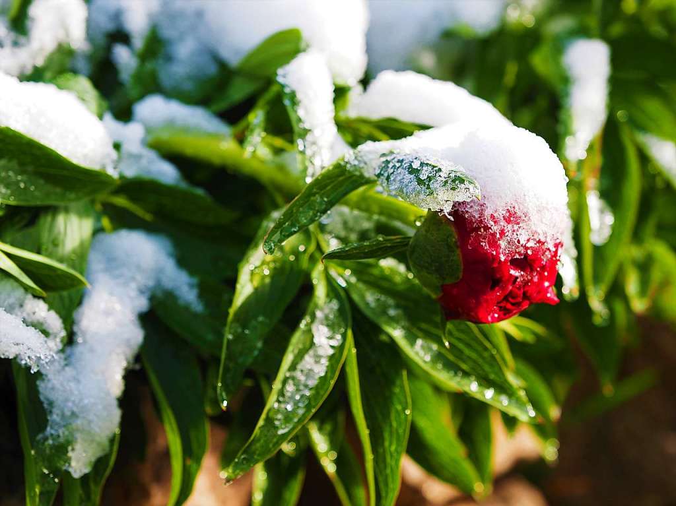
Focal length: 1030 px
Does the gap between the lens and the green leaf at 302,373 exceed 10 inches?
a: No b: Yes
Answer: b: Yes
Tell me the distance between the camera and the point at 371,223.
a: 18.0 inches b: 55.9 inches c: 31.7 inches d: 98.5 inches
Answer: a: 18.0 inches
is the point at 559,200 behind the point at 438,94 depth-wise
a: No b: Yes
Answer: a: No
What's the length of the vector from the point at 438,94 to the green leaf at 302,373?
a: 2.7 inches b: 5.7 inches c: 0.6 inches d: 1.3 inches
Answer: b: 5.7 inches
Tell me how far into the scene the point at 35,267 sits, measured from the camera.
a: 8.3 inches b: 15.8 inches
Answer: b: 15.8 inches
